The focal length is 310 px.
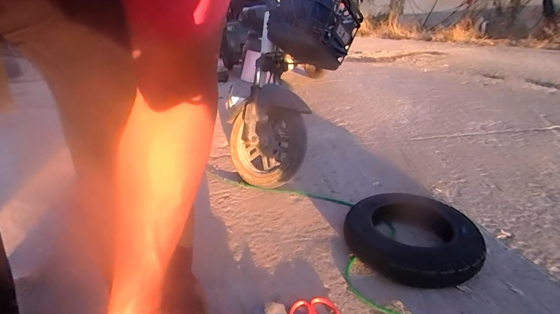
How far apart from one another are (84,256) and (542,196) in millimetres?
1526

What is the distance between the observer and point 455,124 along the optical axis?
1978 millimetres

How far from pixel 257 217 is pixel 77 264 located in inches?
21.97

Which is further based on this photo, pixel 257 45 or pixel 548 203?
pixel 257 45

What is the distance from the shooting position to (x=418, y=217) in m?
0.91

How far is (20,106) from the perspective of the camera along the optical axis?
103.6 cm

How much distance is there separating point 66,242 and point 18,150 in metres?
0.34

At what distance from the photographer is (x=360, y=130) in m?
1.92

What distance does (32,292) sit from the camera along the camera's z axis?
83.6 cm

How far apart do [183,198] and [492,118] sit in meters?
2.24

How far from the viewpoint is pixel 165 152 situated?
315 mm

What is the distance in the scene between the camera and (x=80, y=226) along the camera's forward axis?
1.00m

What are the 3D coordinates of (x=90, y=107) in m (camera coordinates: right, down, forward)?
(-0.233, -0.061, 0.381)

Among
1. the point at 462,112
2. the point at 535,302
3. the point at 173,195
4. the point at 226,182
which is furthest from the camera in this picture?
the point at 462,112

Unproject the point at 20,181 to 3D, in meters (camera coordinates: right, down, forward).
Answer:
(-0.811, 0.077, 0.971)

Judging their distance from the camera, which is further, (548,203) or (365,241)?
(548,203)

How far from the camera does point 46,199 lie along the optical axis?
39.14 inches

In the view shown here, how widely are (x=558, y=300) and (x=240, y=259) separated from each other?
29.04 inches

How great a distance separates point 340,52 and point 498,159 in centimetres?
92.2

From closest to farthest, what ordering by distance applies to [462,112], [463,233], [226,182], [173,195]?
[173,195] → [463,233] → [226,182] → [462,112]

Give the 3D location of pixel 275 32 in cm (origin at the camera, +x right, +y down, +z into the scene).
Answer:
(-1.6, -43.3, 108.1)

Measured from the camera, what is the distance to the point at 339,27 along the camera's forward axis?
1082 mm
